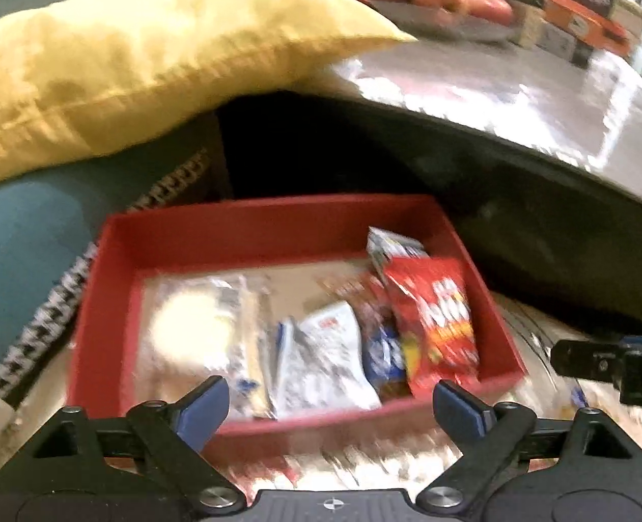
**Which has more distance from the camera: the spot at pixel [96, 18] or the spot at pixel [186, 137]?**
spot at pixel [186, 137]

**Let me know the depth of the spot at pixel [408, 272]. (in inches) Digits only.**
10.0

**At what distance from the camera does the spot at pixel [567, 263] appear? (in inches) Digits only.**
11.6

